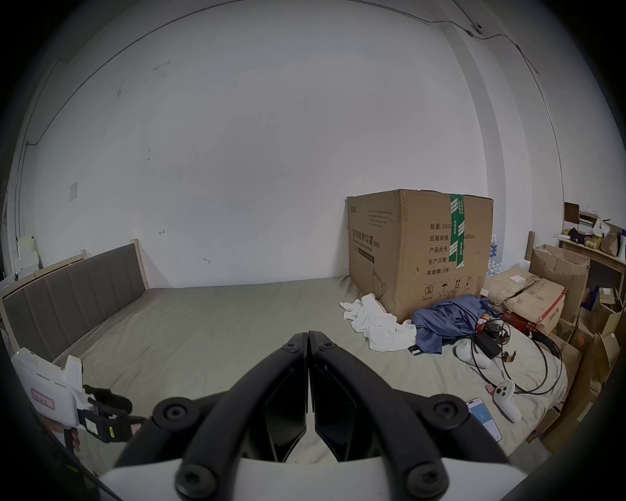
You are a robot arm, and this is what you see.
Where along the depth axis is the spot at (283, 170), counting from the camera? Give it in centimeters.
105.6cm.

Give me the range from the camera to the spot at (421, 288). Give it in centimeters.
61.2cm.

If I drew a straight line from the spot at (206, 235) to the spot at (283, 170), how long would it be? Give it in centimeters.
62.4cm.

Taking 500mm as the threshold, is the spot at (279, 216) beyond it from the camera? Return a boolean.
True

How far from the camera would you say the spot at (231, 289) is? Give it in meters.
1.067m.

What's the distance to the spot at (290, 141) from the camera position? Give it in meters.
1.019m.

